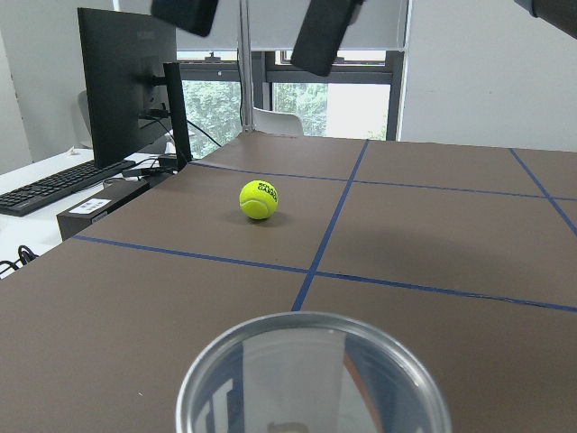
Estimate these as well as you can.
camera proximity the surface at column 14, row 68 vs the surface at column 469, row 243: surface at column 469, row 243
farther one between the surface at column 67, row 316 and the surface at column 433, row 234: surface at column 433, row 234
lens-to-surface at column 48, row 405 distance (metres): 0.376
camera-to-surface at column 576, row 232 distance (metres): 0.699
